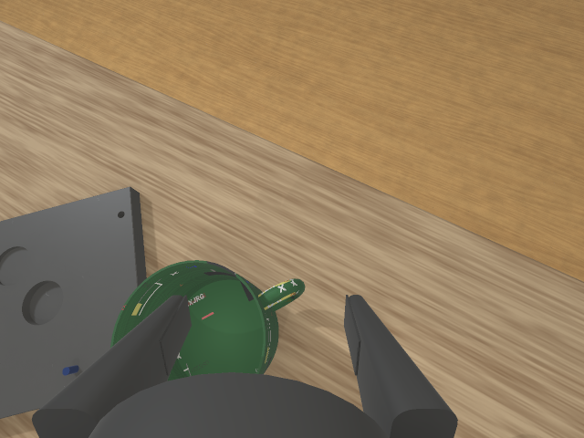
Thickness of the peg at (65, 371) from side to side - 0.005 m
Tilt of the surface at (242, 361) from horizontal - 0°
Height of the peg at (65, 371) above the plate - 0.009 m
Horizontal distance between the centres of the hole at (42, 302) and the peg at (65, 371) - 0.061 m
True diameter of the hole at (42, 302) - 0.034 m
